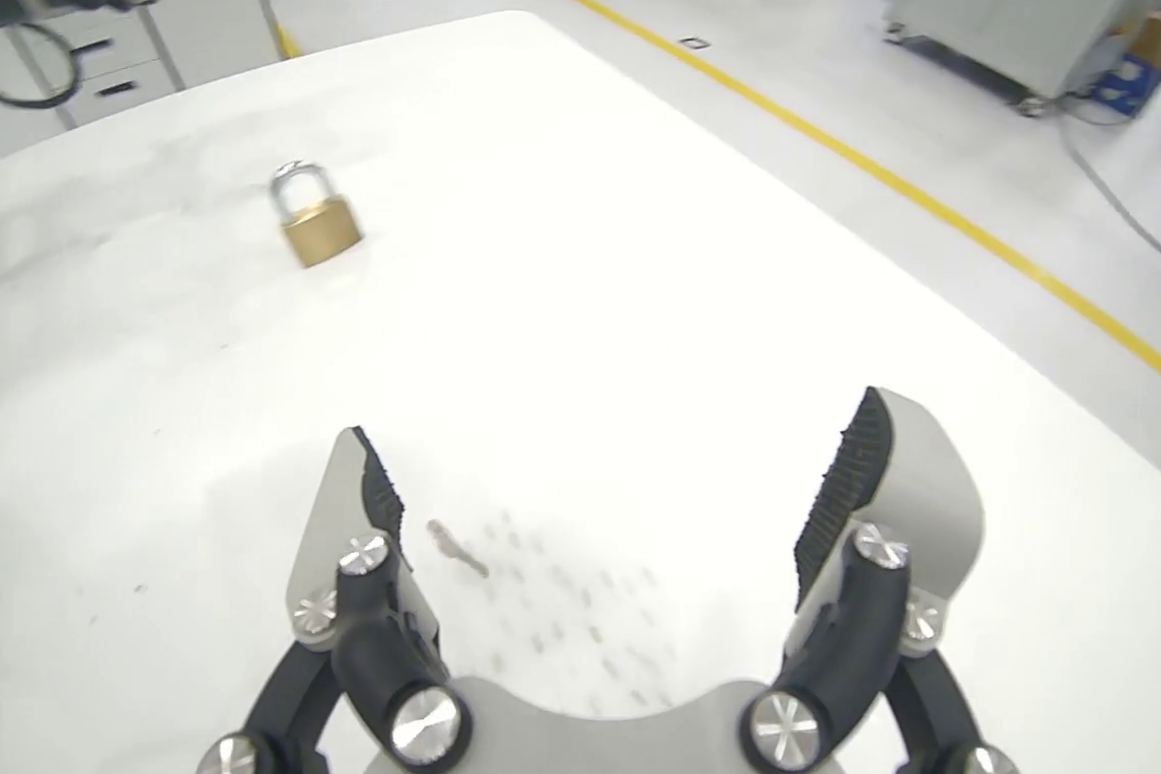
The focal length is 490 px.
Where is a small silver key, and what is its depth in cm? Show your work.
Position in the image: (454, 549)
Edge pixels: (427, 523), (482, 576)
Size in pixels = sqrt((482 - 427)^2 + (576 - 523)^2) = 76 px
True size: about 3.7 cm
Distance = focal length * true size / size in pixels = 490 * 3.7 / 76 = 23.9 cm
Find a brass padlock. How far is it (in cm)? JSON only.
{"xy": [314, 222], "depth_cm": 30.6}
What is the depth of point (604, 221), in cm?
36.0
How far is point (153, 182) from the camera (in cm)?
36.4
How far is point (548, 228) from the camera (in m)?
0.352
